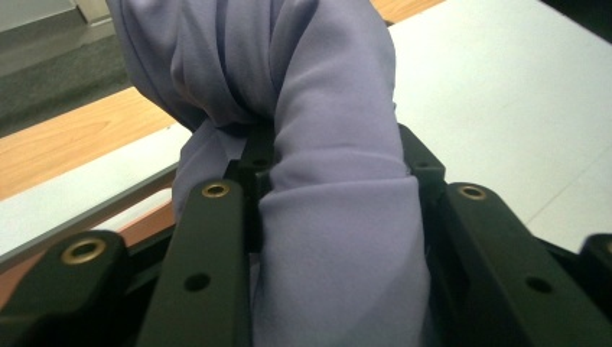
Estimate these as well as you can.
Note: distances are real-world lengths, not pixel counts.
d(point (292,28), point (559,25))	58cm.
point (106,67) distance to camera	133cm.
farther of point (241,106) and point (355,125)	Point (241,106).
range delta point (559,25) minus point (228,223)	41cm.
less depth (point (292,28) vs point (422,23))	Point (292,28).
direct distance point (355,125)–point (228,223)	4cm.
point-to-point distance point (241,106)–point (106,67)	153cm.
